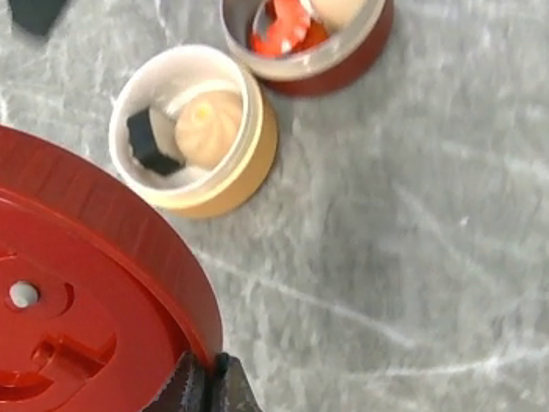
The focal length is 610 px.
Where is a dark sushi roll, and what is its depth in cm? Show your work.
Location: (152, 136)
Opposite edges: (145, 109), (162, 175)
Size in pixels = √((162 - 145)² + (175 - 109)²) = 68 px
True size ≈ 4.8 cm
Depth = focal length × true size / size in pixels = 610 × 4.8 / 68 = 43.1 cm
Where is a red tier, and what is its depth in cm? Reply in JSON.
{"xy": [308, 3], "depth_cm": 41.1}
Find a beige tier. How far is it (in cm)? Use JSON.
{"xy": [197, 152], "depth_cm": 42.5}
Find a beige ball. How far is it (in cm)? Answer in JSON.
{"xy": [214, 122], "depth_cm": 41.8}
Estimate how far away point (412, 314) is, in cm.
38.7
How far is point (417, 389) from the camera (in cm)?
37.8
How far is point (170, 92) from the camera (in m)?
0.45
